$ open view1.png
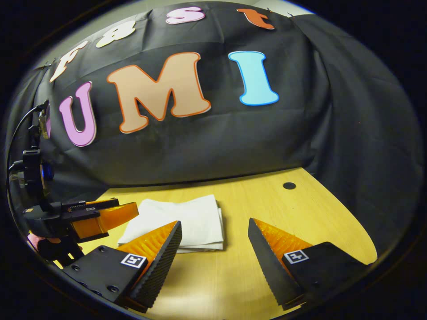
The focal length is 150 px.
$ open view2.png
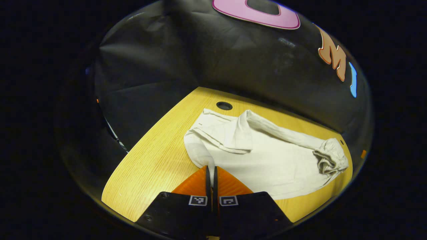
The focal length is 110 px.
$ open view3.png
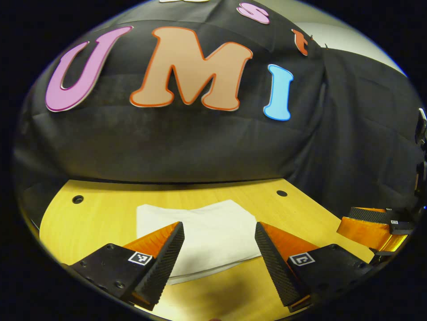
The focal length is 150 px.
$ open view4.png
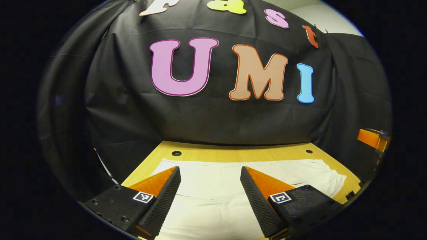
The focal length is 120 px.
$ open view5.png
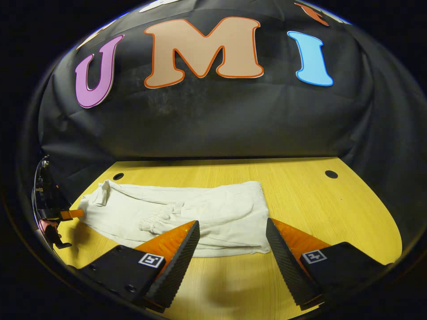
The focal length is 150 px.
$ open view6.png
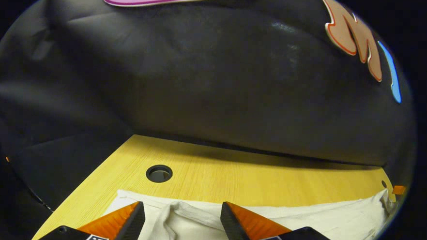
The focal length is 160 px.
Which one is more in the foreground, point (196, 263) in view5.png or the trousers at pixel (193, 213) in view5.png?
point (196, 263) in view5.png
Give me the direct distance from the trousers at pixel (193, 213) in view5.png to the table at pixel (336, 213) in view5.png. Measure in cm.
37.5
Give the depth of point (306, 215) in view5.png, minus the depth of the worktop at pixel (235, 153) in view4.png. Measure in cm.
-34.2
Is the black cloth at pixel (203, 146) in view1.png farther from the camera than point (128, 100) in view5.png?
yes
